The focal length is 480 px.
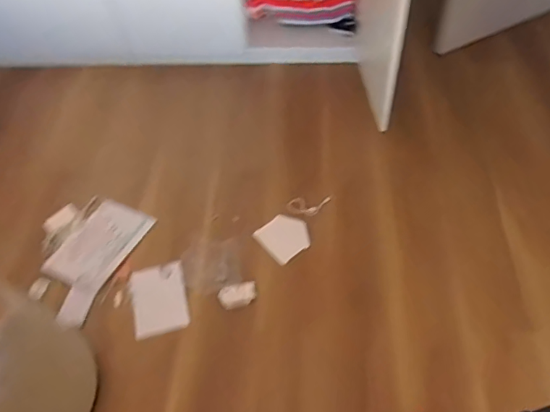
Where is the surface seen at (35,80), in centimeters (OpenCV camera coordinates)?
(-102.1, -53.8, 212.9)

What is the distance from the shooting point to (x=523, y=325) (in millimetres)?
1326

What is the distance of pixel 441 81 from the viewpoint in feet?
7.18

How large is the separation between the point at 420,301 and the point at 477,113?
3.344 ft

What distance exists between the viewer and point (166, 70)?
7.005ft

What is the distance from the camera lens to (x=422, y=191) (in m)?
1.63

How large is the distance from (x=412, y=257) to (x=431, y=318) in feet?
0.68

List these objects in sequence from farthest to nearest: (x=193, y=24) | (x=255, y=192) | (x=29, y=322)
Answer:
(x=193, y=24), (x=255, y=192), (x=29, y=322)

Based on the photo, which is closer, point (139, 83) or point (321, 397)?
point (321, 397)

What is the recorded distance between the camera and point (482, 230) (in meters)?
1.52

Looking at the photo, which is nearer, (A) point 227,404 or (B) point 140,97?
(A) point 227,404

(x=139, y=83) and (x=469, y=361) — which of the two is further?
(x=139, y=83)

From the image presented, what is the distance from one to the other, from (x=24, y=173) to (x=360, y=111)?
1355mm

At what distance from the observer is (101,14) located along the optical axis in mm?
1992

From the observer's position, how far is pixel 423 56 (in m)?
2.24

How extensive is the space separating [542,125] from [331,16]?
1.07 meters

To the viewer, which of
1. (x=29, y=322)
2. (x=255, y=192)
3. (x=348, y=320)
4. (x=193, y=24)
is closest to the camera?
(x=29, y=322)

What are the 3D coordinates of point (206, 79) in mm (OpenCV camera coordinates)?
(-296, -555, 2115)

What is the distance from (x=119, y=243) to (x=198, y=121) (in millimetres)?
670

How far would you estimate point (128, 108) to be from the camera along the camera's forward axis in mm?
2078

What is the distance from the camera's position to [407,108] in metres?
1.97

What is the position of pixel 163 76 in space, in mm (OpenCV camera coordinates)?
(-485, -563, 2125)

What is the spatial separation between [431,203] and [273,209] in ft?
1.78
